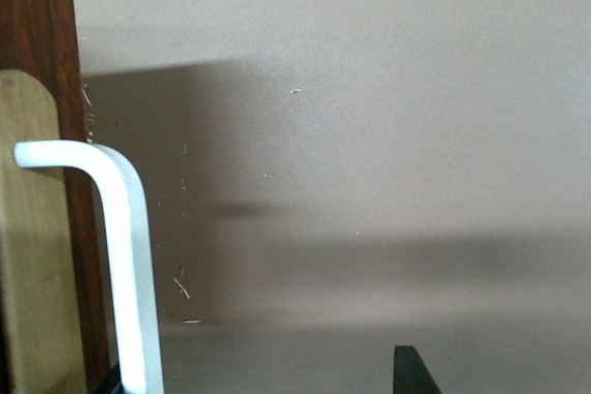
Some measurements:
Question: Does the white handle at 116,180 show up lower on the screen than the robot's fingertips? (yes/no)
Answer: no

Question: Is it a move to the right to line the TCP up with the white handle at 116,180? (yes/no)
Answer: no

